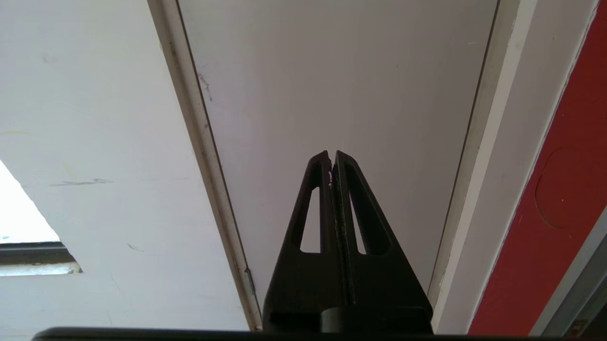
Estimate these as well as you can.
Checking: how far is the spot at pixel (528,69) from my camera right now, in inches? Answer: 20.2
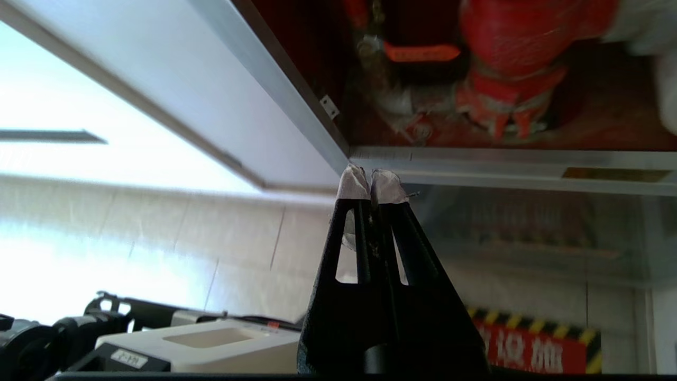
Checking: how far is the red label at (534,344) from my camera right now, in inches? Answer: 42.6
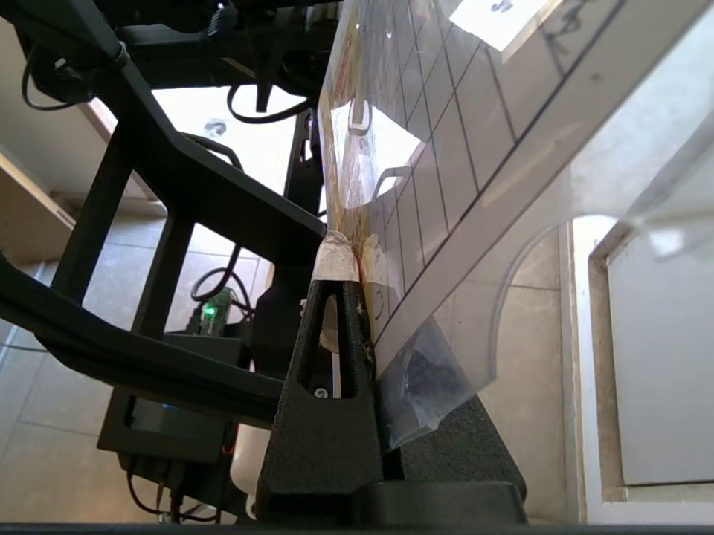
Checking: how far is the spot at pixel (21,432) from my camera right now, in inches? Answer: 50.1
